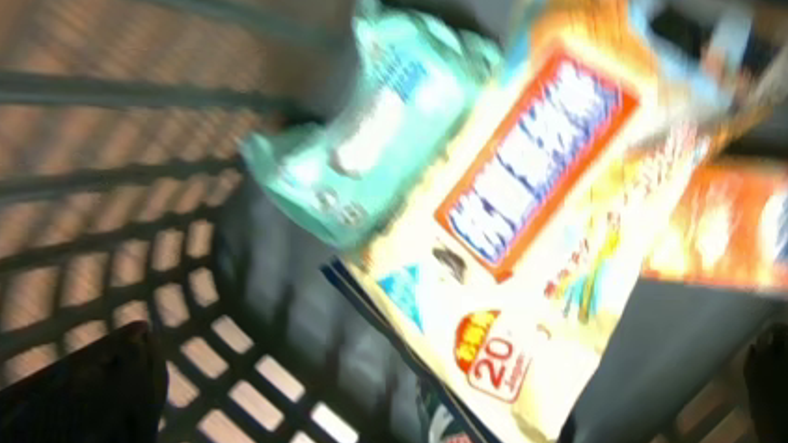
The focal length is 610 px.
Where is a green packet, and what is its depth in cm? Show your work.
Location: (336, 170)
Endpoints: (288, 214), (439, 21)
Size in pixels = √((439 − 288)² + (214 − 21)²) = 245 px
Actual size ≈ 11.2 cm
Depth = focal length × actual size / size in pixels = 610 × 11.2 / 245 = 27.9 cm
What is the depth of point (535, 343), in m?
0.231
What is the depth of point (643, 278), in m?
0.286
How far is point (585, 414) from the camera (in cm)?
29.6
